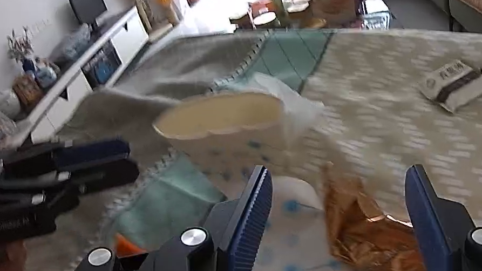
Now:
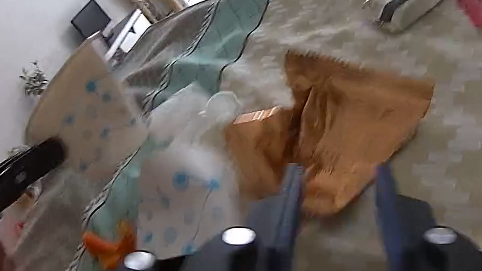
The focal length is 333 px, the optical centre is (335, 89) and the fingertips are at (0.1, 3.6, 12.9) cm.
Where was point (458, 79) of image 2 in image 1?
out of view
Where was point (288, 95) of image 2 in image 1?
[356, 147]
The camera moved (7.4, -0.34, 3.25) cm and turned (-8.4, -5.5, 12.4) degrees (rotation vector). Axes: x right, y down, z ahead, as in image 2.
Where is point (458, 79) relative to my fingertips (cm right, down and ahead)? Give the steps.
In image 1: out of view, so can't triangulate
Estimated depth ≈ 16.8 cm
Right of the camera ≈ 6.5 cm
Down from the camera ≈ -0.5 cm
Offset = (right, down, depth) − fingertips = (6.5, -0.5, 16.8) − (0.1, 3.6, 12.9) = (6.4, -4.1, 3.9) cm
Would closing now pinch that exact spot? no
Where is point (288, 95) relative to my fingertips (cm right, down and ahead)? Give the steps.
In image 1: (356, 147)
Lens distortion: small
With the camera's turn undone = (356, 147) rotated by (8.4, 5.5, -12.4) degrees = (394, 89)
Parallax in x = 394 − 288 = 106 px
Pixels from centre = 394 − 335 = 59 px
Depth = (focal length × move right − pixels from centre × move ahead) / parallax = (333 × 7.4 − 59 × 3.25) / 106 = (2464.2 − 191.75) / 106 = 2272.45 / 106 = 21.4 cm
Right of the camera = (x − centre x) × depth / focal length = (288 − 335) × 21.4 / 333 = -3.0 cm
Down from the camera = (y − centre y) × depth / focal length = (95 − 89) × 21.4 / 333 = 0.4 cm
Offset = (right, down, depth) − fingertips = (-3.0, 0.4, 21.4) − (0.1, 3.6, 12.9) = (-3.1, -3.2, 8.5) cm
Would closing now pinch that exact spot? no
